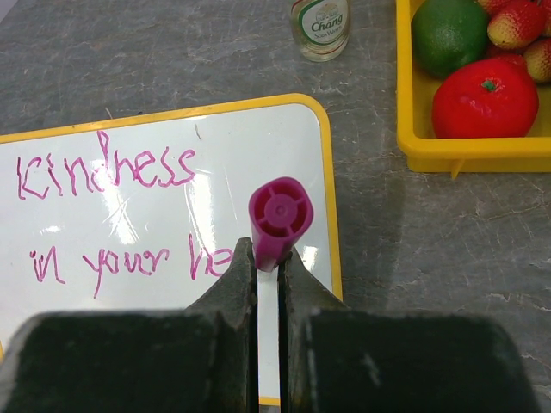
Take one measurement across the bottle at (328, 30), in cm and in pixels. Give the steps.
Actual size ≈ 6.1 cm
Endpoints: (293, 30), (349, 30)
Size in pixels = 349 − 293 = 56 px
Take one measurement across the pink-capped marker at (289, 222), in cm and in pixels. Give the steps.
Actual size ≈ 1.3 cm
Endpoints: (251, 227), (312, 220)
Size in pixels = √((312 − 251)² + (227 − 220)²) = 61 px
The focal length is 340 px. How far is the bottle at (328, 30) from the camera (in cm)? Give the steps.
Depth = focal length × actual size / size in pixels = 340 × 6.1 / 56 = 37.0 cm
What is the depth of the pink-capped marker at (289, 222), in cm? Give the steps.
Depth = focal length × actual size / size in pixels = 340 × 1.3 / 61 = 7.2 cm
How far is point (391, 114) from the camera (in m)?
0.343
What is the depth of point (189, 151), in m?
0.217
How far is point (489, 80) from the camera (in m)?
0.253
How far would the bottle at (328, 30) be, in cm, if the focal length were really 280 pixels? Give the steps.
Depth = focal length × actual size / size in pixels = 280 × 6.1 / 56 = 30.5 cm
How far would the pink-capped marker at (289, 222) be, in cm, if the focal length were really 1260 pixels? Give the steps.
Depth = focal length × actual size / size in pixels = 1260 × 1.3 / 61 = 26.9 cm
